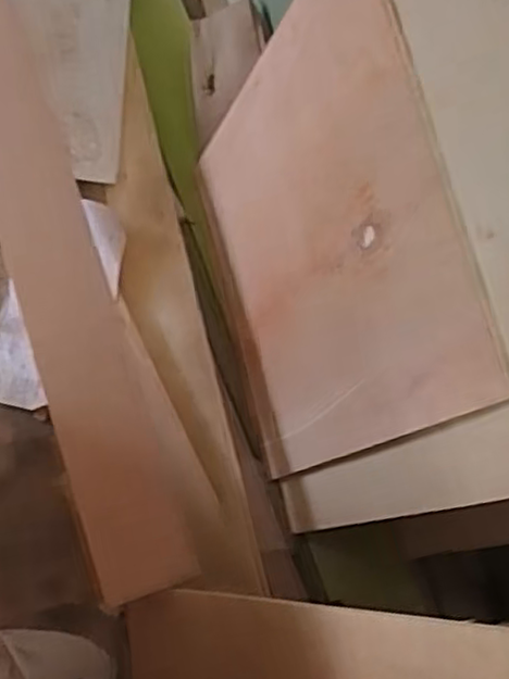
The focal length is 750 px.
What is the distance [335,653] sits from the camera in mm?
559

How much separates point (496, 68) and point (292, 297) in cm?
38.6

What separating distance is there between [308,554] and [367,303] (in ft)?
1.32

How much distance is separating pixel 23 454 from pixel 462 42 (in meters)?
0.70

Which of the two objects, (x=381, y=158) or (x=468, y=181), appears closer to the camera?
(x=468, y=181)

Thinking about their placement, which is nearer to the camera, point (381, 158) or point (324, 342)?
point (381, 158)

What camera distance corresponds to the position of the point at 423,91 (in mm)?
603

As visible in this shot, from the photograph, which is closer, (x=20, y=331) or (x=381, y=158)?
(x=381, y=158)

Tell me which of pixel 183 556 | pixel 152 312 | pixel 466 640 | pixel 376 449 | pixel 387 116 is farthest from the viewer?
pixel 152 312

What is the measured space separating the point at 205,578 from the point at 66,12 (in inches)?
30.32

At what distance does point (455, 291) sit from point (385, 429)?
0.540 ft

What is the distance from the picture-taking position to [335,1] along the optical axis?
0.69 metres

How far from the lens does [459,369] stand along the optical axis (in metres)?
0.60

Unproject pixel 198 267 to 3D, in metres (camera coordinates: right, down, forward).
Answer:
(-0.079, -0.101, 1.059)

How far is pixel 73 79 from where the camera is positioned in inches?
40.41

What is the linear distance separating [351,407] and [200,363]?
26.7cm

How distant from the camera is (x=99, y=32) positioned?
103.4cm

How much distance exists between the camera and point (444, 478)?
65.3 cm

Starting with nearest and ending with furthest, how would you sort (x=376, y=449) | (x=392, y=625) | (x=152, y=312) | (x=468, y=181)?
(x=392, y=625) → (x=468, y=181) → (x=376, y=449) → (x=152, y=312)

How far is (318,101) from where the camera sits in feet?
2.47

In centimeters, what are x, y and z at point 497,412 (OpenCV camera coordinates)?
(18.9, 5.7, 58.8)

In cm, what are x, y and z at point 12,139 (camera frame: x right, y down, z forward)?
(-32.5, -26.8, 101.3)

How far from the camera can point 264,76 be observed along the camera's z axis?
831 mm
